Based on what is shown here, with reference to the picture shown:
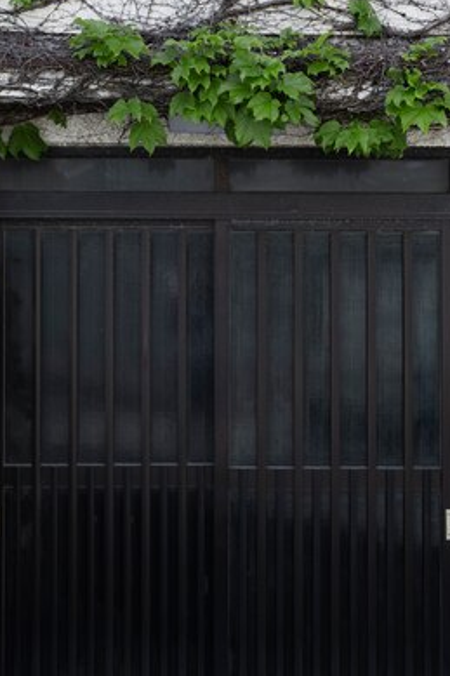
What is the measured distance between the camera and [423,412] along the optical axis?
16.4 ft

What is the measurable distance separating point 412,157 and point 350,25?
0.70 m

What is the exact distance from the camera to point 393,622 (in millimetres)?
4935

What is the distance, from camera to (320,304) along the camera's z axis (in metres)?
5.03

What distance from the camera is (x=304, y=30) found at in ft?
16.0

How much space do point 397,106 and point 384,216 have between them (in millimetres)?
648

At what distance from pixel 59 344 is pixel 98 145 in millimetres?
1004

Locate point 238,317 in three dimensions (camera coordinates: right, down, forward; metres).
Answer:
(0.07, -0.10, 5.02)

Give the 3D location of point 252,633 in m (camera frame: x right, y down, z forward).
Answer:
(0.14, 1.48, 4.94)

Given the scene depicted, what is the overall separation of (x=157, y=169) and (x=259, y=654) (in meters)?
2.48

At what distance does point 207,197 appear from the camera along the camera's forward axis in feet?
16.4

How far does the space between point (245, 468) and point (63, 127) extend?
1.89m

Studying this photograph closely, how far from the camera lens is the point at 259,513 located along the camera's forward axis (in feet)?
16.2

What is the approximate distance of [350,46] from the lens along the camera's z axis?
187 inches

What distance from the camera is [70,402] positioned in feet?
16.3

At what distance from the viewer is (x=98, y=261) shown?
5015 mm

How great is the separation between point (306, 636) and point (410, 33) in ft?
9.80

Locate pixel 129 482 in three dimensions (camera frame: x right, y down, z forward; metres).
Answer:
(-0.48, 0.72, 4.97)
